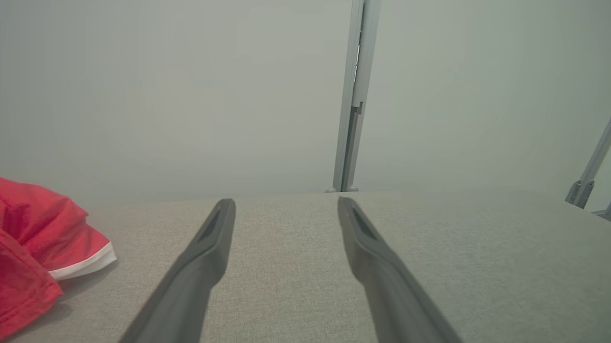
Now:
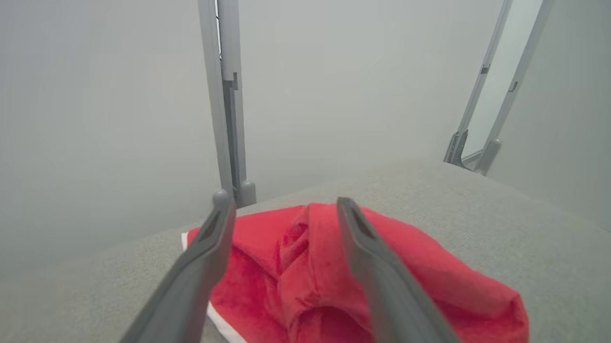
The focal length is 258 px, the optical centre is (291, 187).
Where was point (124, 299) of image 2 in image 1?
[293, 207]
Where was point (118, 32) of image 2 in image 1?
[295, 70]
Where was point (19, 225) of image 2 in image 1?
[210, 180]
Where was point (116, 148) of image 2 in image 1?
[274, 143]
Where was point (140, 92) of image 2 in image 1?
[298, 108]
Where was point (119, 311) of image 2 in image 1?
[292, 211]
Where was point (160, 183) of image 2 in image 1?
[293, 172]
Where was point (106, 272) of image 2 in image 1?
[280, 197]
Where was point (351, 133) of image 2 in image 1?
[452, 161]
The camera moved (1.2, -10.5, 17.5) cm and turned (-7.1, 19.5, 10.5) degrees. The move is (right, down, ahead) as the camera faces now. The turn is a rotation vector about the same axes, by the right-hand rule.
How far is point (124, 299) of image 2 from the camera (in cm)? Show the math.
In image 1: (293, 207)
Lens distortion: small
With the camera's turn undone = (293, 207) rotated by (7.1, -19.5, -10.5) degrees = (203, 183)
Parallax in y = 183 − 299 = -116 px
Pixels from centre = 183 − 187 = -4 px
Depth = (focal length × move down − pixels from centre × move ahead) / parallax = (258 × (-10.5) − (-4) × 17.5) / (-116) = (-2709 − (-70)) / (-116) = -2639 / (-116) = 22.8 cm
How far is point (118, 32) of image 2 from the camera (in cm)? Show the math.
In image 1: (295, 70)
Lens distortion: too large to triangulate
Estimated depth ≈ 38.8 cm
